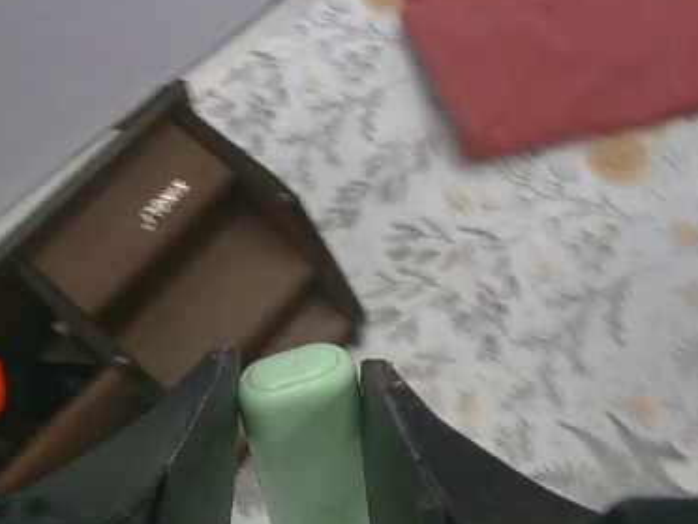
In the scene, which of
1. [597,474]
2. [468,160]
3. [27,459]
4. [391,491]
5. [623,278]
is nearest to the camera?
[391,491]

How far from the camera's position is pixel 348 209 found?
0.475m

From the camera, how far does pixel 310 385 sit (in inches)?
5.26

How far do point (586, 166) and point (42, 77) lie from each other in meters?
0.352

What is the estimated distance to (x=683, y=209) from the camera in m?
0.472

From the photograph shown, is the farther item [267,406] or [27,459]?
[27,459]

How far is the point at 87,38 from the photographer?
46.3 cm

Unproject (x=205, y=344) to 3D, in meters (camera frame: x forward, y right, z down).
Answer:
(0.352, -0.070, 0.040)

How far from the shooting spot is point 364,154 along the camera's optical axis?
491 millimetres

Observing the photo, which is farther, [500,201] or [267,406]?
[500,201]

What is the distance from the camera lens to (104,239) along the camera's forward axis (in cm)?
32.7

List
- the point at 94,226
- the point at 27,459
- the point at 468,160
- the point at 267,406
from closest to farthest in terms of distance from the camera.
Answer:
the point at 267,406 → the point at 27,459 → the point at 94,226 → the point at 468,160

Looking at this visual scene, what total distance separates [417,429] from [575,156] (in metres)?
0.419

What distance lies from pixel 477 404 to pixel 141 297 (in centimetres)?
19.9

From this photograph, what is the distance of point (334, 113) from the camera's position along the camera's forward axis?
504mm

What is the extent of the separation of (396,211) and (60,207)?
0.221m

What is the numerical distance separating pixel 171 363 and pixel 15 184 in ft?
0.740

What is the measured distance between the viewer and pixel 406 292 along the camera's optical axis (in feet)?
1.485

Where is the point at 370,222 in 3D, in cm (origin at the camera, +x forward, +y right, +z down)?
(47.2, 1.3, -2.5)

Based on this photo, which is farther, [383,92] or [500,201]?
[383,92]

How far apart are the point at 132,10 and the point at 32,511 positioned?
462mm

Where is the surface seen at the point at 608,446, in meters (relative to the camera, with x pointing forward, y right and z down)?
(0.415, 0.145, 0.103)

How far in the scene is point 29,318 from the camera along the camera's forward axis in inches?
13.13
